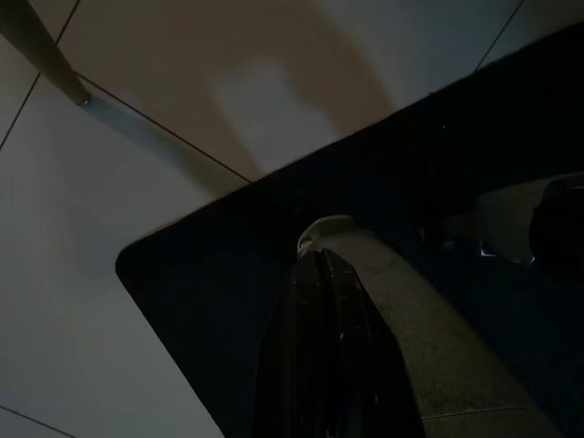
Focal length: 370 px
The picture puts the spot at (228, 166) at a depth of 62.5 cm.
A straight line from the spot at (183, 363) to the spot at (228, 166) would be 35.6 cm long.
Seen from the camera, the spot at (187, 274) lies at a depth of 64.0 cm.
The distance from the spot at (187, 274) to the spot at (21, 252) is 27.0 cm.
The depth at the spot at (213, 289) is 64.7 cm.
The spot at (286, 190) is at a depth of 64.0 cm.
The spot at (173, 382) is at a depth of 66.0 cm.
